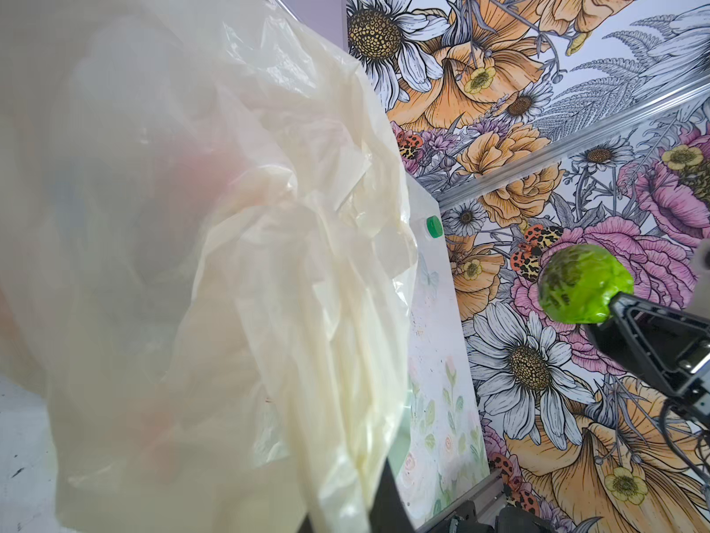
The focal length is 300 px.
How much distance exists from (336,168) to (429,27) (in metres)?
0.553

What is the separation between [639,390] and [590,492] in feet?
0.755

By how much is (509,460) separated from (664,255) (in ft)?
1.869

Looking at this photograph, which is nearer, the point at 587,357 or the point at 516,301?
the point at 587,357

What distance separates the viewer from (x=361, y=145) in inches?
6.47

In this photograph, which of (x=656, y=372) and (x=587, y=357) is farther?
(x=587, y=357)

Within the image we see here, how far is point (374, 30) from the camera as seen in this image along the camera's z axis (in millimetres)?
534

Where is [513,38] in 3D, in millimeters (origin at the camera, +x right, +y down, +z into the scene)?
(309, -414, 564)

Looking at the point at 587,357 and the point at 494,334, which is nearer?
the point at 587,357

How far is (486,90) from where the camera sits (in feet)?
2.174

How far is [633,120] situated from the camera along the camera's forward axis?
0.733 m

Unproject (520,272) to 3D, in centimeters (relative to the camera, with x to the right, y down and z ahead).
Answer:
(46.5, 1.5, 83.6)

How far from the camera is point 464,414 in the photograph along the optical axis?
2.275 ft

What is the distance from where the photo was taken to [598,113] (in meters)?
0.740

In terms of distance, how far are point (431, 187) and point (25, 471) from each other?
0.970m

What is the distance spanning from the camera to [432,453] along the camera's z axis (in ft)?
1.796

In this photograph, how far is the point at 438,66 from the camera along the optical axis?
603mm
